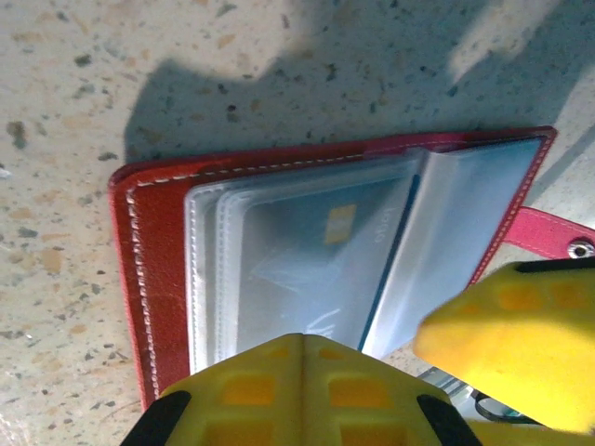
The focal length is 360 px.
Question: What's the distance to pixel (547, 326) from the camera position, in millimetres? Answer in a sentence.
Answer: The estimated depth of pixel (547, 326) from the camera is 91 mm.

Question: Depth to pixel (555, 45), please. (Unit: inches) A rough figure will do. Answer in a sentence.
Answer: Pixel (555, 45) sits 5 in from the camera.

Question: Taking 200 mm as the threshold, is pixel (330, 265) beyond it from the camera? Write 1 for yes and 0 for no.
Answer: 0

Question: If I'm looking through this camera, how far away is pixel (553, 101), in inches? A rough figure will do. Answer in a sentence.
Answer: The distance from the camera to pixel (553, 101) is 6 in.

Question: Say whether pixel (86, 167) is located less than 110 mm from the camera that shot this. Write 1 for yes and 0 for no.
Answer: 1

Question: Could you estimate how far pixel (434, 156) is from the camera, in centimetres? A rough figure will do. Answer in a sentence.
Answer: Pixel (434, 156) has a depth from the camera of 10 cm.

